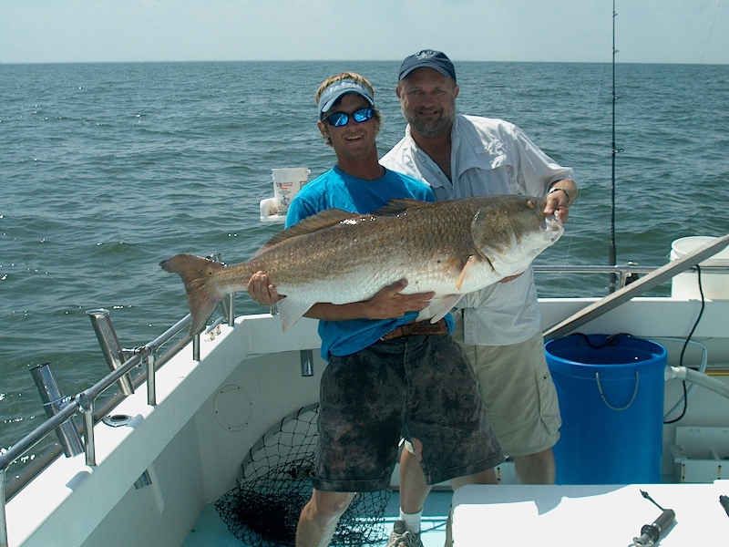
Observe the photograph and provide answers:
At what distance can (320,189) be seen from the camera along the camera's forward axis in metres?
3.10

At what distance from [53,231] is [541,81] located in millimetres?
46049

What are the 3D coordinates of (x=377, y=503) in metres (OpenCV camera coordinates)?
(0.08, 1.38, 4.13)

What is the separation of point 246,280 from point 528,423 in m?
1.59

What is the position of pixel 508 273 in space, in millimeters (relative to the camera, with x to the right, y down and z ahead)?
(597, -2, 2873)

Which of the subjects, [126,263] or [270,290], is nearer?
[270,290]

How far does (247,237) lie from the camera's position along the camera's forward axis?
1136 centimetres

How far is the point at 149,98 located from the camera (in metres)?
38.9

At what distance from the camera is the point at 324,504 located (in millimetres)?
3006

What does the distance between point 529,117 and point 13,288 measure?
18.9 m

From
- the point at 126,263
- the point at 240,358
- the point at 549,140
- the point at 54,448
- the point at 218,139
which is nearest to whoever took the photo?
the point at 54,448

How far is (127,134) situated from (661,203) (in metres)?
17.6

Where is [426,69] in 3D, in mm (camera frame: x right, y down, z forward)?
(301, -997, 3385)

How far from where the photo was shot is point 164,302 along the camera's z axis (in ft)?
30.3

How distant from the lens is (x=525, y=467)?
3.50m

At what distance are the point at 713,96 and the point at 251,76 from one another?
4854 centimetres

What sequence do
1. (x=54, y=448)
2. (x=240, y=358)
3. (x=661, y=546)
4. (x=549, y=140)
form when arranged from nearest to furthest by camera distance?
(x=661, y=546) → (x=54, y=448) → (x=240, y=358) → (x=549, y=140)

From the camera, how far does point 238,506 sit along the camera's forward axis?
4.02 m

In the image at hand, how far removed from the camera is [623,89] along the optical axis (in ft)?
135

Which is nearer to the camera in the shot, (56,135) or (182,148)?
(182,148)

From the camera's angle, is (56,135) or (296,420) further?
(56,135)

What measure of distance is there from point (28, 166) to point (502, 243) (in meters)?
18.5

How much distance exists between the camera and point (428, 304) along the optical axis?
2.90m
